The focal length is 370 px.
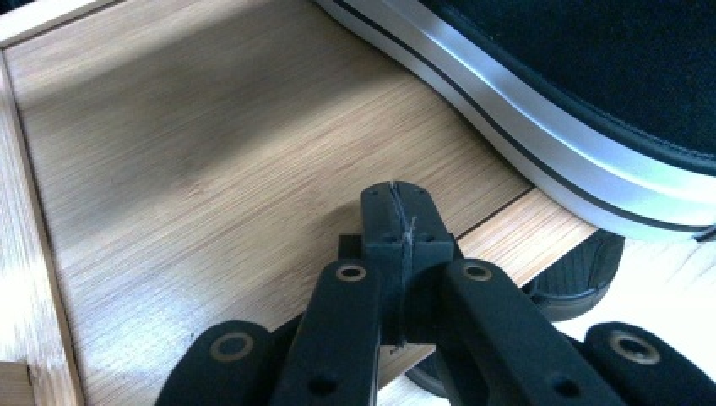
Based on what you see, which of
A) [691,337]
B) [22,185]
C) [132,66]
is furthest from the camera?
[691,337]

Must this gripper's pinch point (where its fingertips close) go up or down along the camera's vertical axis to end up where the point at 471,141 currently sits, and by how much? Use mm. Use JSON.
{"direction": "up", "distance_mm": 29}

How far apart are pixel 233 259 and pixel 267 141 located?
0.147 feet

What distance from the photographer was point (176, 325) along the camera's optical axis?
0.342 feet

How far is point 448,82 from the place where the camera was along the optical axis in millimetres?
128

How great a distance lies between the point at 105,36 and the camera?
0.167 m

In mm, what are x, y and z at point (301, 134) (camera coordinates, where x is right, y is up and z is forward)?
(-21, 25, 133)

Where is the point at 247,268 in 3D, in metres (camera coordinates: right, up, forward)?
(-0.034, -0.020, 0.111)

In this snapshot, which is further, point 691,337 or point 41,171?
point 691,337

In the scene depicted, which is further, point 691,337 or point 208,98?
point 691,337

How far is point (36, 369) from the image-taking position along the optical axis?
0.097 m

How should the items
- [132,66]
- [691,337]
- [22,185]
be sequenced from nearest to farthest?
1. [22,185]
2. [132,66]
3. [691,337]

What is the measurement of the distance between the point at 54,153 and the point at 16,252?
1.66 inches

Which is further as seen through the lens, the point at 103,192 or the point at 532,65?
the point at 103,192

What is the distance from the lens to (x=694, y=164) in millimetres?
91

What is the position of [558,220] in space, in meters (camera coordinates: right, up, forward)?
(0.059, -0.005, 0.108)

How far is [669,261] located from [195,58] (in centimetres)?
35.3

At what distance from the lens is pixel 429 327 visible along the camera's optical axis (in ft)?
0.259

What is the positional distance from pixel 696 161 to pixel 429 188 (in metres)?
0.067

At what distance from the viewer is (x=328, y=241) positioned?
11.3 cm

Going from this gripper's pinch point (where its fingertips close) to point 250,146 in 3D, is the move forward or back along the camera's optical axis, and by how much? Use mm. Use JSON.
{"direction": "forward", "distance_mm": 19}

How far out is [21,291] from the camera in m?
0.108

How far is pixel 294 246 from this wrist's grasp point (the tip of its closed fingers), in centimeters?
3.0

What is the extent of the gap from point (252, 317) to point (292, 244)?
2.4 centimetres

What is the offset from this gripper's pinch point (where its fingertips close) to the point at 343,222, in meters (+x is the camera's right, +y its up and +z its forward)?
(-0.014, 0.001, 0.002)

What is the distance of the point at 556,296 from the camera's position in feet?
0.746

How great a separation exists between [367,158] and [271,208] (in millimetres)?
37
